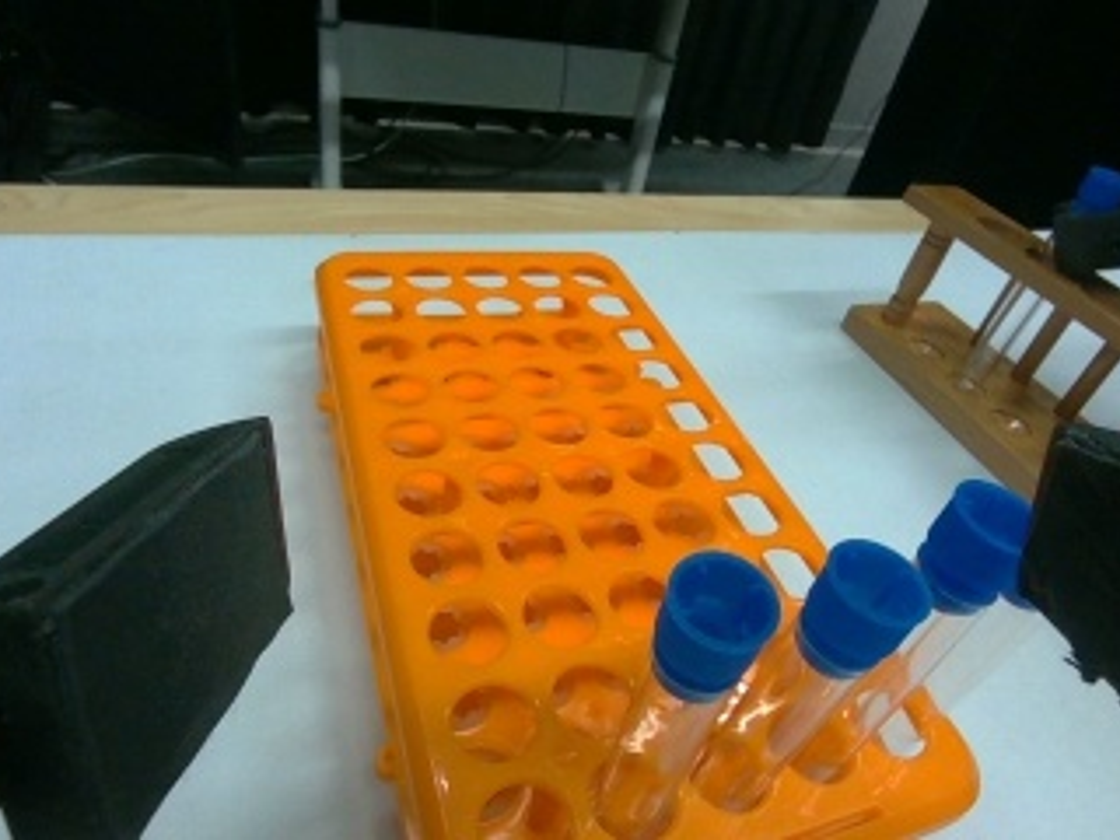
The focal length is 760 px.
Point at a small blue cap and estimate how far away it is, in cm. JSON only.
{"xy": [722, 603], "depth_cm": 10.9}
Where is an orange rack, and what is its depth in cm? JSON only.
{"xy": [551, 463], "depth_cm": 22.3}
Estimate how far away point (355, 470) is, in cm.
20.9
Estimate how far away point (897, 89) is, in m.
1.479
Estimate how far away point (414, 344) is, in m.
0.255
